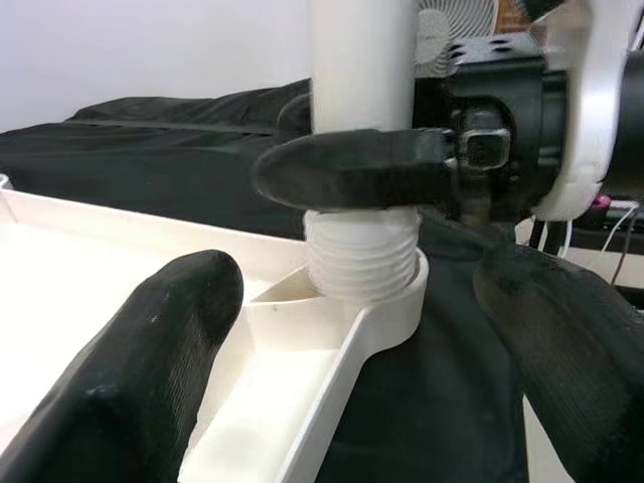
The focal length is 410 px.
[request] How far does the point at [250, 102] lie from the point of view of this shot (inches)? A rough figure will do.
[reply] 22 in
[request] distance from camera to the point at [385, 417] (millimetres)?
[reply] 168 mm
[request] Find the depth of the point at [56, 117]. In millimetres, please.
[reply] 555 mm
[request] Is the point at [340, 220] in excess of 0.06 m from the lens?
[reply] yes
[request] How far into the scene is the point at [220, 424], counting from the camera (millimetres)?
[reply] 166 mm
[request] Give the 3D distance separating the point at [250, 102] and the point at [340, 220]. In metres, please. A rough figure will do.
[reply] 0.45 m
